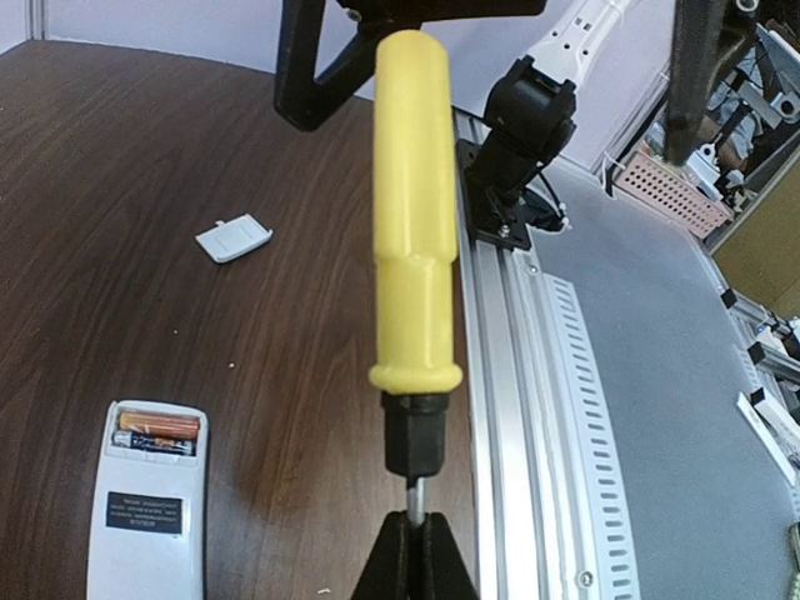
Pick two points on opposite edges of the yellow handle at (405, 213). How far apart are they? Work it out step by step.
True span ≈ 1.6 cm
Endpoints: (374, 213), (454, 213)
Span in the image = 454 − 374 = 80 px
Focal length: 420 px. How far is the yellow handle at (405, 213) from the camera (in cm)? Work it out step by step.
Distance from the camera = focal length × true span ÷ span in the image = 420 × 1.6 ÷ 80 = 8.4 cm
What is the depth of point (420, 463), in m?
0.079
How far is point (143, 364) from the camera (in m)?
0.208
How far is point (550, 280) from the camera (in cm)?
39.8
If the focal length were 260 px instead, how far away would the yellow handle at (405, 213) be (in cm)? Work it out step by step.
Distance from the camera = focal length × true span ÷ span in the image = 260 × 1.6 ÷ 80 = 5.2 cm
